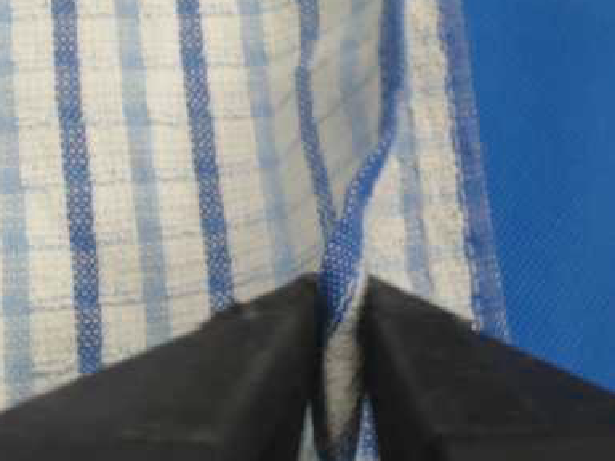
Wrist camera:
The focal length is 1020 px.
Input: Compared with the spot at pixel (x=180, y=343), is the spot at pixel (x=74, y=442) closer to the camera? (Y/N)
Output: Y.
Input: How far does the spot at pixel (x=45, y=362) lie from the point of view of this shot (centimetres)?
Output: 20.2
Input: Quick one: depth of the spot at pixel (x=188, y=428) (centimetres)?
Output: 8.5
